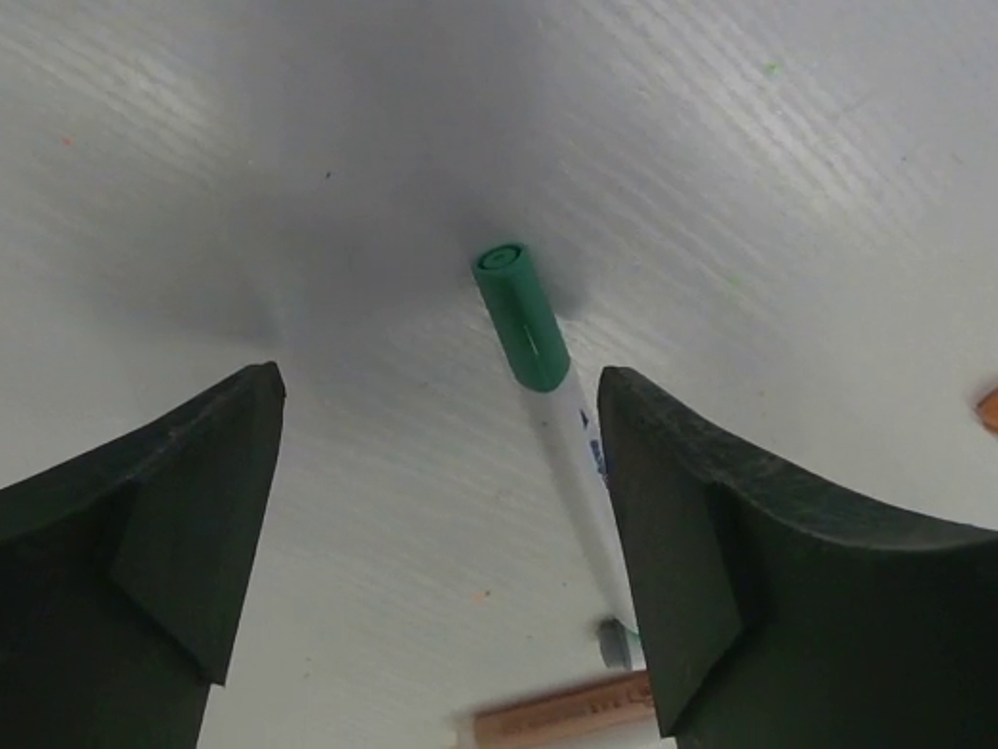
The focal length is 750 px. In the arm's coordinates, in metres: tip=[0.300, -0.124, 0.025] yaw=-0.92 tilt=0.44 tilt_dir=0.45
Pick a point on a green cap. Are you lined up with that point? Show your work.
Green cap: pixel (507, 279)
Going straight down, the gripper lands at: (435, 348)
Error right in the image: about 0.014 m
Error up in the image: about 0.018 m
Image right, in the arm's axes = (cos(yaw), sin(yaw)) = (cos(-0.92), sin(-0.92)) = (0.606, -0.796)
Image up, in the arm's axes = (-sin(yaw), cos(yaw)) = (0.796, 0.606)
Move = error right * image right + error up * image up = 0.014 * (0.606, -0.796) + 0.018 * (0.796, 0.606) = (0.023, 0.000) m
New position = tip + move = (0.300, -0.124) + (0.023, 0.000) = (0.323, -0.124) m
Length of the move = sqrt(0.023^2 + 0.000^2) = 0.023 m
Lined up (within 0.02 m)? 0.023 >= 0.02, so no
